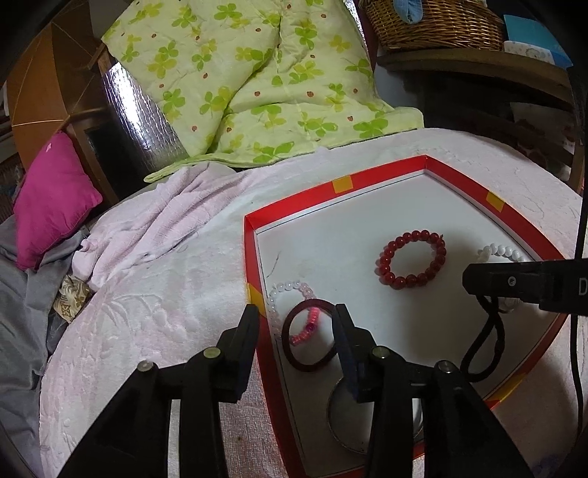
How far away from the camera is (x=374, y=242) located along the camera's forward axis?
8.18 inches

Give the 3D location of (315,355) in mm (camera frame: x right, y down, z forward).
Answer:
(15, 72, 146)

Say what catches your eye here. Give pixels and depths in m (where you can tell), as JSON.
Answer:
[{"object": "maroon band", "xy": [310, 335]}, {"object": "red tray", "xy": [378, 174], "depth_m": 0.267}, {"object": "black cord", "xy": [483, 342]}]

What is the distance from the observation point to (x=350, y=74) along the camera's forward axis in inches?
22.49

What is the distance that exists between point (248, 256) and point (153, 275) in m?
0.20

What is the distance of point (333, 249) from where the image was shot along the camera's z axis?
21.7 cm

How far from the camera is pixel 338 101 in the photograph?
569 millimetres

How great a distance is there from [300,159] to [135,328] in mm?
434

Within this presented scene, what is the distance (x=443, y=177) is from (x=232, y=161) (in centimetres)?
45.5

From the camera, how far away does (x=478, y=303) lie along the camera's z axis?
0.417 feet

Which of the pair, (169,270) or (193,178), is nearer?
(169,270)

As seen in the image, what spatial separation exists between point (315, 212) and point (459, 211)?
17.4 centimetres

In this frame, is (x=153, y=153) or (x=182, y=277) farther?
(x=153, y=153)

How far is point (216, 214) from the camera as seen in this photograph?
1.291ft

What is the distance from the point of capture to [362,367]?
2.81 inches

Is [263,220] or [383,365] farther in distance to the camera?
[263,220]

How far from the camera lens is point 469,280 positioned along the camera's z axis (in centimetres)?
10.7

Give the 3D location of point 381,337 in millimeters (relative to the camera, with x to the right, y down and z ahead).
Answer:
(61, 59, 140)
